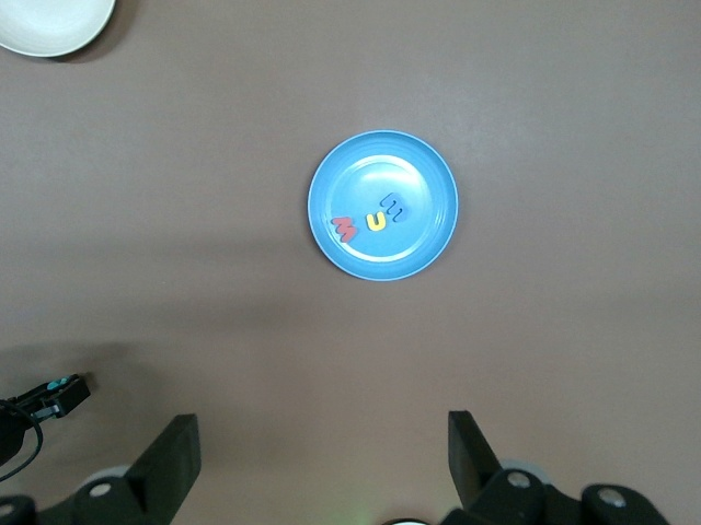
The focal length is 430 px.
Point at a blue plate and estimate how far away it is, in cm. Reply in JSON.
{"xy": [383, 191], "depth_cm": 57.1}
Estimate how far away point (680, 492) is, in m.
0.68
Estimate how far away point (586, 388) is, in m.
0.64
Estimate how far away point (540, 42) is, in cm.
54.2
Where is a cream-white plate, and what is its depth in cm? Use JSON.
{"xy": [37, 27], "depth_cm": 52.6}
